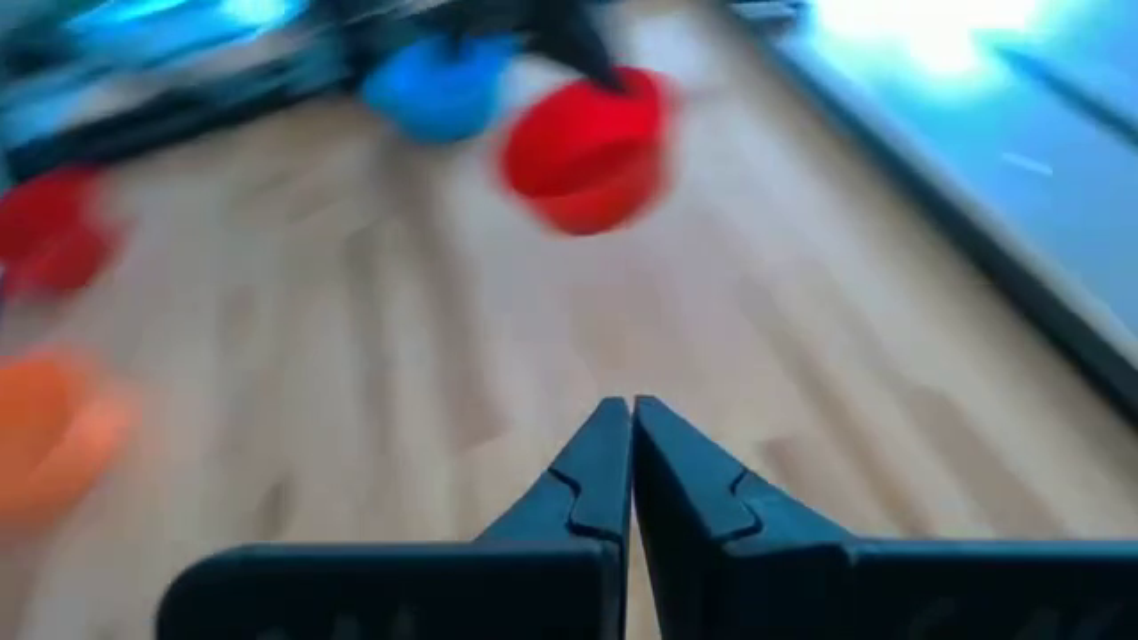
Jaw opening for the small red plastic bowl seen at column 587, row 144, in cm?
About 10.8 centimetres across.

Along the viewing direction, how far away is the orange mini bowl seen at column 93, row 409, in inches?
Approximately 14.8 inches.

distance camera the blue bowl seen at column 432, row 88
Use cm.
That's 56.5 centimetres.

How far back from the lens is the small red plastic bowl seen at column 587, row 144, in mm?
The camera is 386 millimetres from the small red plastic bowl seen at column 587, row 144.

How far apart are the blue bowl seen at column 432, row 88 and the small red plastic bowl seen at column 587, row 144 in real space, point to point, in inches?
10.2 inches

